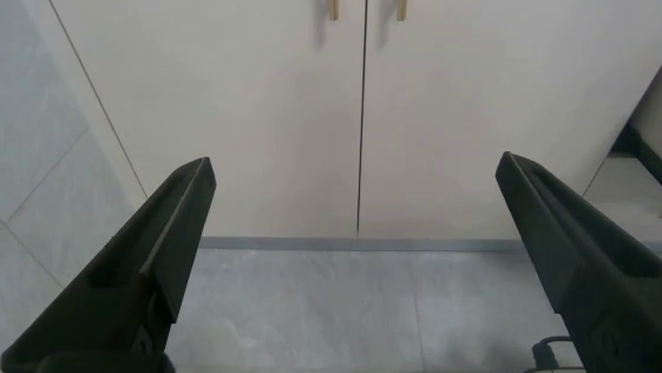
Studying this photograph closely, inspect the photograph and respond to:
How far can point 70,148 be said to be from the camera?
551 mm

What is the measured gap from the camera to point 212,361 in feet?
2.289

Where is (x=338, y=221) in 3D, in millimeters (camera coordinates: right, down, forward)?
(11, 68, 735)

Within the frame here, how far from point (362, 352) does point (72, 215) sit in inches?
21.37

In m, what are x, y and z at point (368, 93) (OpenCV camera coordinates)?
(0.052, -0.132, 0.545)

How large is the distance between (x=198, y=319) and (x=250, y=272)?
141 millimetres

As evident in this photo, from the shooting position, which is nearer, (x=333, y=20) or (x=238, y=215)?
(x=333, y=20)

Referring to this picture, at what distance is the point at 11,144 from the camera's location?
1.489ft

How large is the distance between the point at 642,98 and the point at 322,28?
47.2cm

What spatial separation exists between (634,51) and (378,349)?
2.020 ft

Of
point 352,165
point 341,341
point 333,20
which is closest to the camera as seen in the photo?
point 333,20

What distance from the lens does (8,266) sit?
454mm

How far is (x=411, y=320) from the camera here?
0.748 metres

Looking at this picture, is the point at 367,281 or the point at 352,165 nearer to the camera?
the point at 352,165

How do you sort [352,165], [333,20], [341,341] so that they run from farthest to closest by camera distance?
[341,341]
[352,165]
[333,20]

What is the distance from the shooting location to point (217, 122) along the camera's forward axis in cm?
58.2

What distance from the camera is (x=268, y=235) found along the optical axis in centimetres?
76.3

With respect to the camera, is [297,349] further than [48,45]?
Yes

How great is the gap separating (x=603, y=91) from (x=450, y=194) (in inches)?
10.74

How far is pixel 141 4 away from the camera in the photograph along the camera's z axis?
46.4cm

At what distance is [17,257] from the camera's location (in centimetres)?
46.5

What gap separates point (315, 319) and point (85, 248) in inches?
16.85

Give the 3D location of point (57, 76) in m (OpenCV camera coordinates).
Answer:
(-0.388, -0.156, 0.522)
